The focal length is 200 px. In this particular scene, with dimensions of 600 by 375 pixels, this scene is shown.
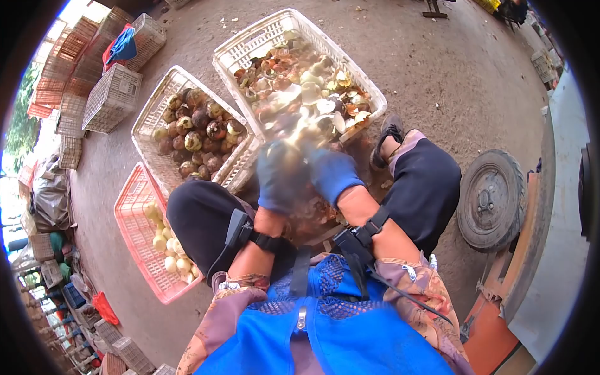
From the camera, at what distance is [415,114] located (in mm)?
669

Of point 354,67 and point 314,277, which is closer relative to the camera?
point 314,277

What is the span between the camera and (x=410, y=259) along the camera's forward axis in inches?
10.24

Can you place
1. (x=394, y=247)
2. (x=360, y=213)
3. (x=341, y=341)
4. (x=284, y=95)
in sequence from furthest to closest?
(x=284, y=95) > (x=360, y=213) > (x=394, y=247) > (x=341, y=341)

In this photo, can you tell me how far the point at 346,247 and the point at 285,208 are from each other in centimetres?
13.7

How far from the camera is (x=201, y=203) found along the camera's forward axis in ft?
1.065

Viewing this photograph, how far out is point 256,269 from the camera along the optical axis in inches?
13.14

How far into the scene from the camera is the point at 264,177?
0.356 meters

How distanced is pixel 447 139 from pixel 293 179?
28.90 inches

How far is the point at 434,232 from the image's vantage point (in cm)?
28.4

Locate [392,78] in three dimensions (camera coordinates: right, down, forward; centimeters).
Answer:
(39.9, -47.1, 67.8)

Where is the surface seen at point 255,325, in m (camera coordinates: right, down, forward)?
(-0.053, 0.167, 0.188)

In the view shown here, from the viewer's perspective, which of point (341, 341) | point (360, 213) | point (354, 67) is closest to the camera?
point (341, 341)

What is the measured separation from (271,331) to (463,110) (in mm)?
1060

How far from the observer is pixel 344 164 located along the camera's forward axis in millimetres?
344

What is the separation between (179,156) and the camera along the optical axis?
0.671 m

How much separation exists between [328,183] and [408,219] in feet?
0.536

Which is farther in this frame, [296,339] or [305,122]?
[305,122]

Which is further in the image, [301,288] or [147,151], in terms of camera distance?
[147,151]

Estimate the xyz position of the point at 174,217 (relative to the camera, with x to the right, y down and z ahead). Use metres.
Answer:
(-0.244, 0.057, 0.321)

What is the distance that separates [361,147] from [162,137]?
2.669ft

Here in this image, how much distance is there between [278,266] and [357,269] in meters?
0.195

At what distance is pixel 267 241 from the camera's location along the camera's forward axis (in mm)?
346
